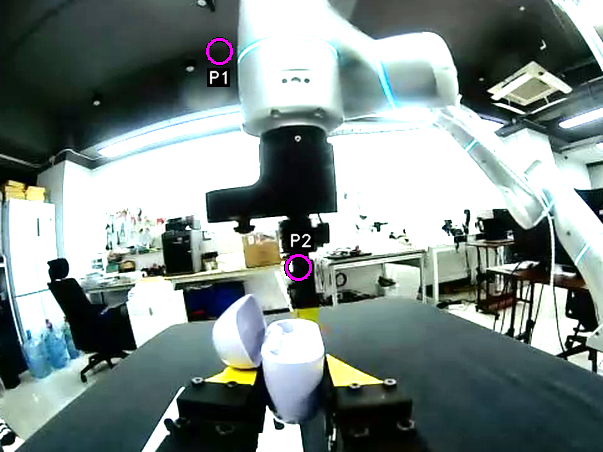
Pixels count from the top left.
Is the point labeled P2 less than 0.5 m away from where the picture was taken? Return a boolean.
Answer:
true
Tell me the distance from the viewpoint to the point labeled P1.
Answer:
2.46 m
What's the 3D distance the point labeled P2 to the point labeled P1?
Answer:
3.21 m
